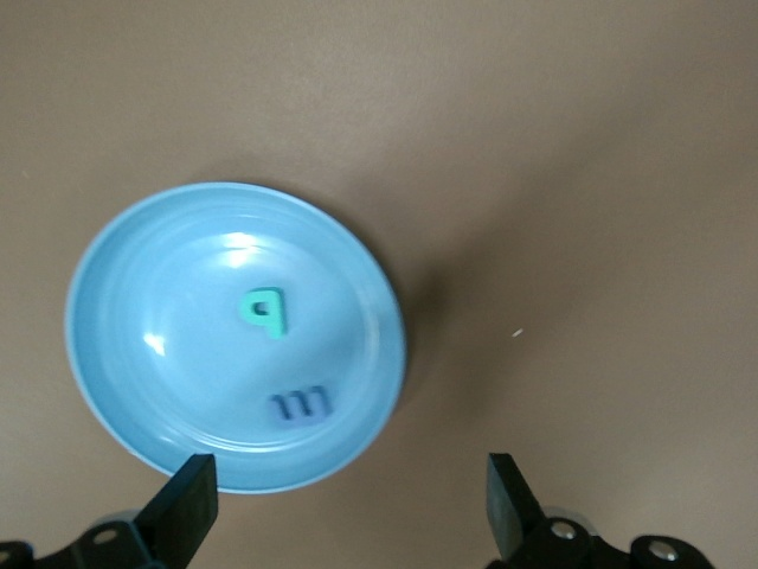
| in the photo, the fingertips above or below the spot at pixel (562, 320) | below |
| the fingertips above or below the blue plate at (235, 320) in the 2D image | below |
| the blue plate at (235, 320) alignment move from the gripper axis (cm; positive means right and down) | (-8, -3) |
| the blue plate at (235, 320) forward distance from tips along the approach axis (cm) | 13 |
